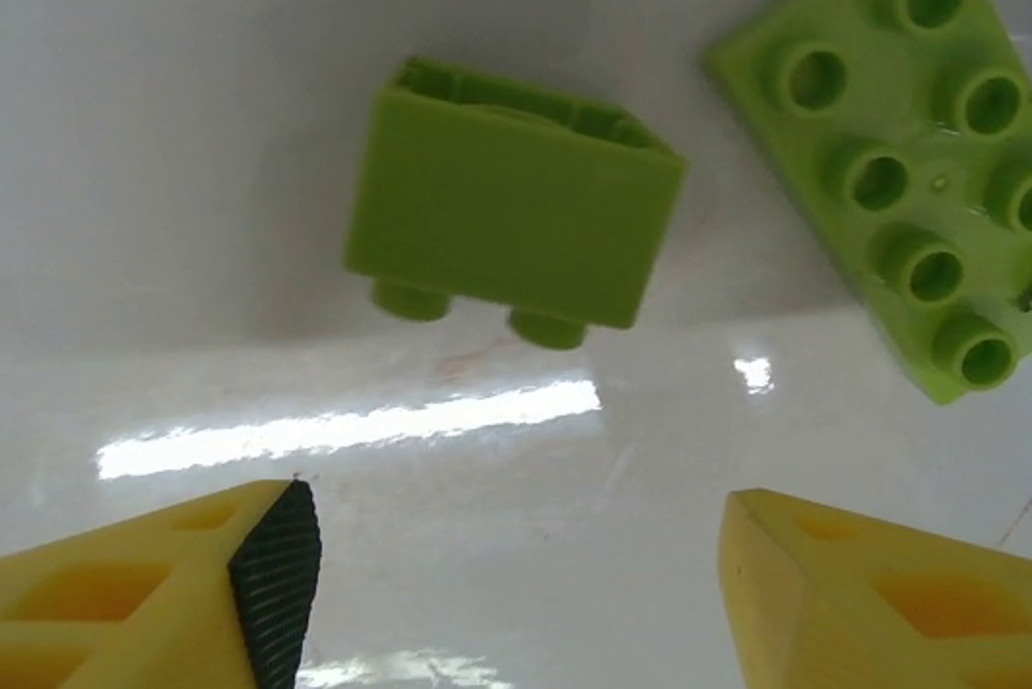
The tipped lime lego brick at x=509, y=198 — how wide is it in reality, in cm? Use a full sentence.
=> The tipped lime lego brick at x=509, y=198 measures 3.1 cm across.
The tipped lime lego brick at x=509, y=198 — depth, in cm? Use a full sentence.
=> The camera sees the tipped lime lego brick at x=509, y=198 at a depth of 7.6 cm.
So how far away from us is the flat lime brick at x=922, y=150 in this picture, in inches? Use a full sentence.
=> From the lens, the flat lime brick at x=922, y=150 is about 3.8 in away.
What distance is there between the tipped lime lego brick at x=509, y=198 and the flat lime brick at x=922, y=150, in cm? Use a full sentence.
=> The distance from the tipped lime lego brick at x=509, y=198 to the flat lime brick at x=922, y=150 is 5.8 cm.
